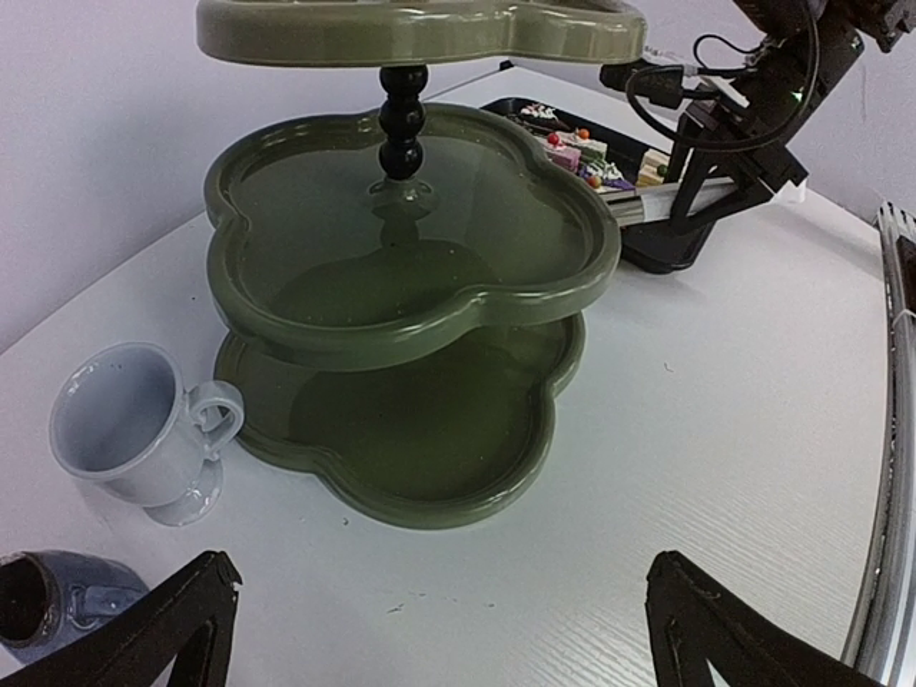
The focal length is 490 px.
**If the lens is focused on the white cup located at (135, 435), should I tell the photographer to turn the focus farther or nearer to sharpen the blue cup located at (59, 594)?**
nearer

**Raising the minimum range of a depth filter until one of the white cup located at (135, 435) or the blue cup located at (59, 594) is dropped, which goes first?**
the blue cup

